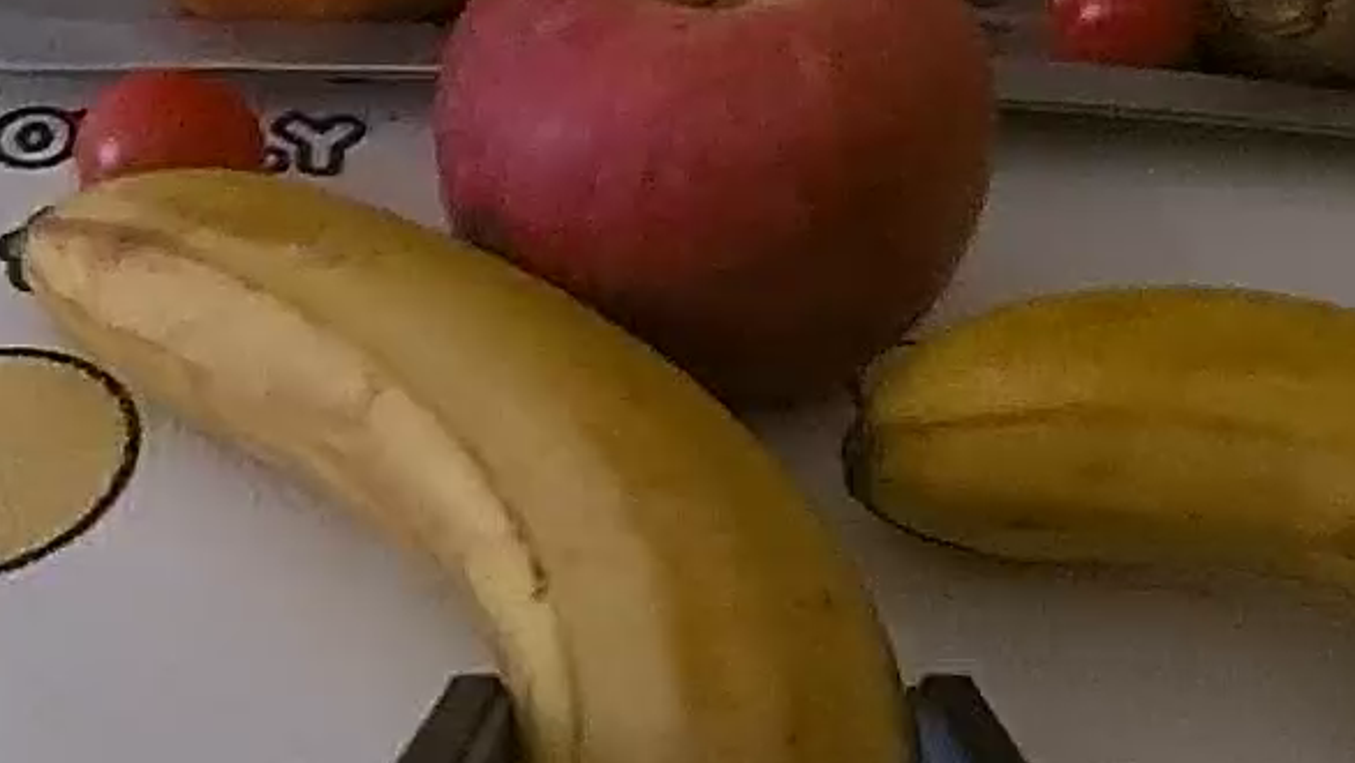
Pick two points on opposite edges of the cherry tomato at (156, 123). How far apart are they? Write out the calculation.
Physical size ≈ 2.5 cm
Edge pixels: (77, 132), (255, 114)
Size in pixels = √((255 − 77)² + (132 − 114)²) = 179 px
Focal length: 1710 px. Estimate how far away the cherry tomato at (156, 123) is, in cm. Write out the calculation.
Distance from the camera = focal length × physical size ÷ size in pixels = 1710 × 2.5 ÷ 179 = 23.9 cm
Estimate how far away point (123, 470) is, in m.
0.201
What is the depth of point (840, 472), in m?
0.223
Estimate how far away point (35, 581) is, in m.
0.186
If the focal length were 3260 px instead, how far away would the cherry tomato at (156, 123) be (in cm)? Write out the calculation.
Distance from the camera = focal length × physical size ÷ size in pixels = 3260 × 2.5 ÷ 179 = 45.5 cm
